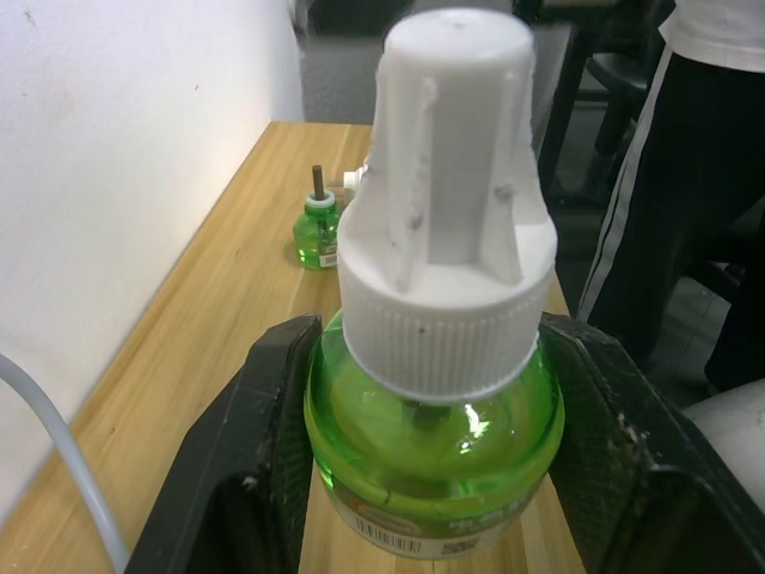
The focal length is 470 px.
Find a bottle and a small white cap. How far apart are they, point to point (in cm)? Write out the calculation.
Bottle: pixel (434, 401), depth ≈ 6.2 cm
Small white cap: pixel (447, 239), depth ≈ 5.9 cm
Gap in the image plane ≈ 2.1 cm
Depth gap = 6.2 − 5.9 = 0.3 cm
Straight-line distance = √(gap in the image plane² + depth gap²) = √(2.1² + 0.3²) = 2.1 cm
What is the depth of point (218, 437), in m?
0.061
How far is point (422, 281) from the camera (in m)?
0.058
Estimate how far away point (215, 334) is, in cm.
32.4
